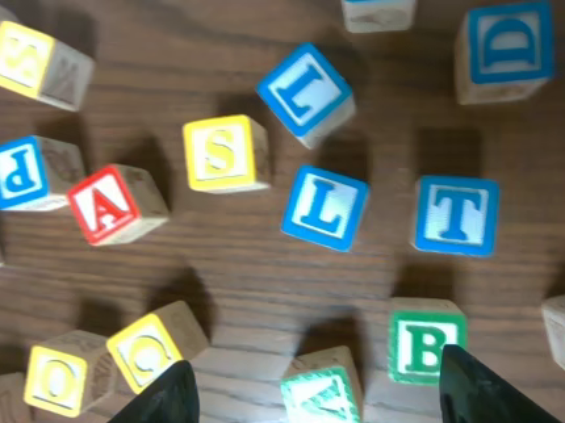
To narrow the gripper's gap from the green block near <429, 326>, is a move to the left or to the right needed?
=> Right.
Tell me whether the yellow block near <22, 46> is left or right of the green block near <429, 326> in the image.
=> Left.
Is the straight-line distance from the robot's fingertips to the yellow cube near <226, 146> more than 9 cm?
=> Yes.
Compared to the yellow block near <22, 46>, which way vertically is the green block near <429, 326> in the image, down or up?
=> Down.
